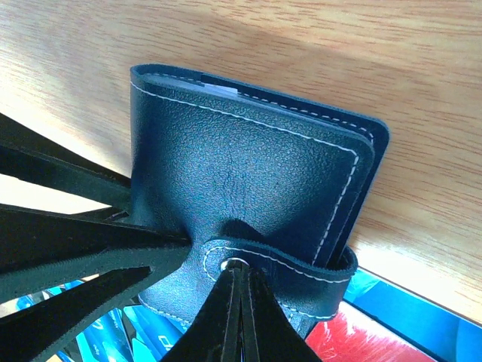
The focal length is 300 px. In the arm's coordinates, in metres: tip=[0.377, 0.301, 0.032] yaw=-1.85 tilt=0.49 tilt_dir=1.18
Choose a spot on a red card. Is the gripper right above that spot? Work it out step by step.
Red card: pixel (362, 339)
Going straight down, the gripper lands at: (266, 250)
Gap right in the picture ≈ 0.039 m
Gap up in the picture ≈ -0.026 m
Picture right, in the arm's axes = (cos(yaw), sin(yaw)) = (cos(-1.85), sin(-1.85)) = (-0.276, -0.961)
Picture up, in the arm's axes = (-sin(yaw), cos(yaw)) = (0.961, -0.276)
Move = gap right × picture right + gap up × picture up = 0.039 × (-0.276, -0.961) + (-0.026) × (0.961, -0.276) = (-0.036, -0.030) m
Goal = tip + move = (0.377, 0.301) + (-0.036, -0.030) = (0.341, 0.271) m
Distance to move = √((-0.036)² + (-0.030)²) = 0.047 m
Lined up (within 0.02 m)? 0.047 ≥ 0.02, so no
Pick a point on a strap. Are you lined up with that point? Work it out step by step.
Strap: pixel (300, 274)
Going straight down, the gripper lands at: (266, 250)
Gap right in the picture ≈ 0.019 m
Gap up in the picture ≈ 0.010 m, ignoring height (the point only appears below the landing spot because of the viewpoint)
Picture right, in the arm's axes = (cos(yaw), sin(yaw)) = (cos(-1.85), sin(-1.85)) = (-0.276, -0.961)
Picture up, in the arm's axes = (-sin(yaw), cos(yaw)) = (0.961, -0.276)
Move = gap right × picture right + gap up × picture up = 0.019 × (-0.276, -0.961) + 0.010 × (0.961, -0.276) = (0.004, -0.021) m
Goal = tip + move = (0.377, 0.301) + (0.004, -0.021) = (0.381, 0.280) m
Distance to move = √(0.004² + (-0.021)²) = 0.021 m
Lined up (within 0.02 m)? 0.021 ≥ 0.02, so no
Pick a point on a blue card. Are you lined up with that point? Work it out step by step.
Blue card: pixel (422, 317)
Going straight down, the gripper lands at: (266, 250)
Gap right in the picture ≈ 0.053 m
Gap up in the picture ≈ -0.009 m
Picture right, in the arm's axes = (cos(yaw), sin(yaw)) = (cos(-1.85), sin(-1.85)) = (-0.276, -0.961)
Picture up, in the arm's axes = (-sin(yaw), cos(yaw)) = (0.961, -0.276)
Move = gap right × picture right + gap up × picture up = 0.053 × (-0.276, -0.961) + (-0.009) × (0.961, -0.276) = (-0.023, -0.048) m
Goal = tip + move = (0.377, 0.301) + (-0.023, -0.048) = (0.354, 0.253) m
Distance to move = √((-0.023)² + (-0.048)²) = 0.053 m
Lined up (within 0.02 m)? 0.053 ≥ 0.02, so no
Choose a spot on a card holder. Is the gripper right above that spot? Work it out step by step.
Card holder: pixel (241, 173)
Going straight down, the gripper lands at: (266, 250)
Gap right in the picture ≈ 0.000 m
Gap up in the picture ≈ 0.037 m
Picture right, in the arm's axes = (cos(yaw), sin(yaw)) = (cos(-1.85), sin(-1.85)) = (-0.276, -0.961)
Picture up, in the arm's axes = (-sin(yaw), cos(yaw)) = (0.961, -0.276)
Move = gap right × picture right + gap up × picture up = 0.000 × (-0.276, -0.961) + 0.037 × (0.961, -0.276) = (0.036, -0.010) m
Goal = tip + move = (0.377, 0.301) + (0.036, -0.010) = (0.413, 0.291) m
Distance to move = √(0.036² + (-0.010)²) = 0.037 m
Lined up (within 0.02 m)? 0.037 ≥ 0.02, so no
